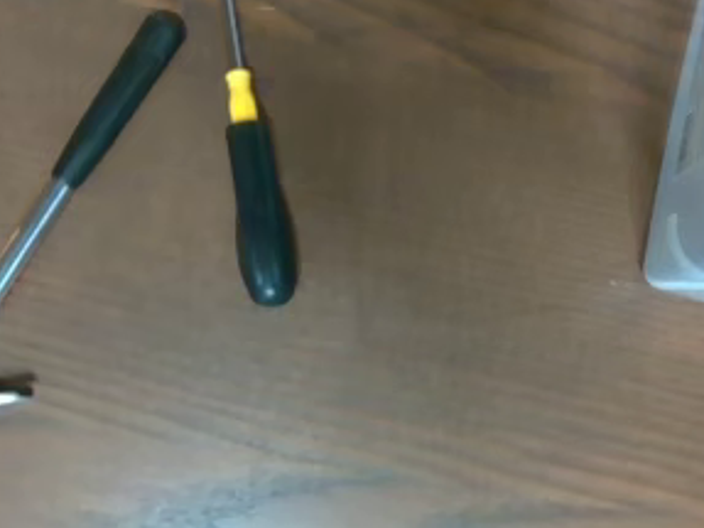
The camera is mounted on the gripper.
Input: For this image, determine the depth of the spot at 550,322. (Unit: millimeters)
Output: It's about 345 millimeters away.
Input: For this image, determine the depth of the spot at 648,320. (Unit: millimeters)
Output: It's about 347 millimeters away.
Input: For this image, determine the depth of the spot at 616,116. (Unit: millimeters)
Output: It's about 357 millimeters away.
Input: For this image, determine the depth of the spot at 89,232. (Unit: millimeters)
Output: It's about 342 millimeters away.
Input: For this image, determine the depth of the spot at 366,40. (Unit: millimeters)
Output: It's about 356 millimeters away.
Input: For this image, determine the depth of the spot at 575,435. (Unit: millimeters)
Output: It's about 340 millimeters away.
